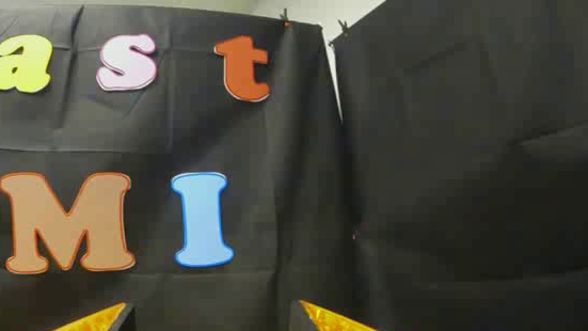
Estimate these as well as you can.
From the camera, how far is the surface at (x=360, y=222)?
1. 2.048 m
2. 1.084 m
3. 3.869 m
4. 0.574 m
2

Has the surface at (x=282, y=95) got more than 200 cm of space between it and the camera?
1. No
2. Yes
1

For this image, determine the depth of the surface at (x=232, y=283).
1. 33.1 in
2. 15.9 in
1

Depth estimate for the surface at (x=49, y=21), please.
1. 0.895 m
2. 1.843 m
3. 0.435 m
1

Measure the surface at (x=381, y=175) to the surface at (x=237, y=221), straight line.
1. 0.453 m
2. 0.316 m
1

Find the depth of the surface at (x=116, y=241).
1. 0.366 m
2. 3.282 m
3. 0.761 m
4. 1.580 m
3

